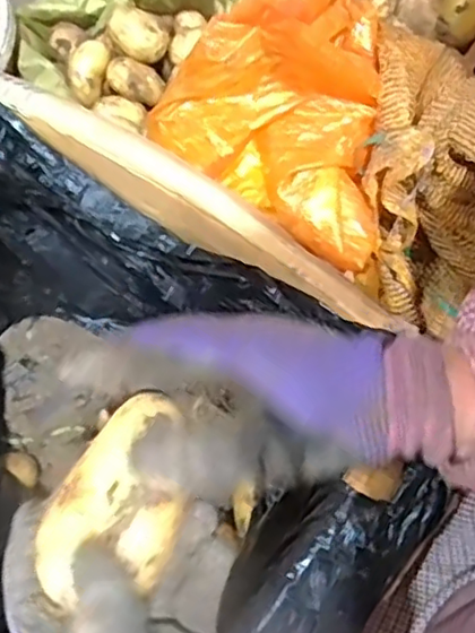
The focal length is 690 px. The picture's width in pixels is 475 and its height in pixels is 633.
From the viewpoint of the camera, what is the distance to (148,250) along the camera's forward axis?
0.565 metres

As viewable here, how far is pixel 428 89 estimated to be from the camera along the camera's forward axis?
627mm

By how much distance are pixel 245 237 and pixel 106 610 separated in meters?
0.280

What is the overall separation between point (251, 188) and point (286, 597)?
376 millimetres

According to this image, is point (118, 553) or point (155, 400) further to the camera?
point (155, 400)

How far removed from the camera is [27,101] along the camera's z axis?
542mm

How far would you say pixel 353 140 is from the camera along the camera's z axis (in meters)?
0.595

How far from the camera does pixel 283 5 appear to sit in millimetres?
540

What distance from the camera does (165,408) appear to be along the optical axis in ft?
1.090

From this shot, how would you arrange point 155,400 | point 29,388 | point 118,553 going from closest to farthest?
1. point 118,553
2. point 155,400
3. point 29,388

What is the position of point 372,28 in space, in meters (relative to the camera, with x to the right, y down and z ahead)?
(0.130, -0.279, 0.646)

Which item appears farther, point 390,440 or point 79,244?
point 79,244

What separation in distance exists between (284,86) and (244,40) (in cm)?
5.8

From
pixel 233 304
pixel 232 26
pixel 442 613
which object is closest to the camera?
pixel 442 613

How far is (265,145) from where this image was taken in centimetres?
62.3

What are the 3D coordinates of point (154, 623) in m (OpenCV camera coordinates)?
(-0.037, 0.140, 0.331)

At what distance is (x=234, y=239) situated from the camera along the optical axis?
50.1 cm

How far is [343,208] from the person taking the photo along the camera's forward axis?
1.951 ft

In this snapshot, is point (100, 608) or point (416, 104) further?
point (416, 104)

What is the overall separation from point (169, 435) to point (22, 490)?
448mm

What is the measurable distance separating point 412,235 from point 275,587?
0.365 meters

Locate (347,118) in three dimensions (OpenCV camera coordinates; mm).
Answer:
(100, -181, 614)

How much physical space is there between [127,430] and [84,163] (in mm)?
302
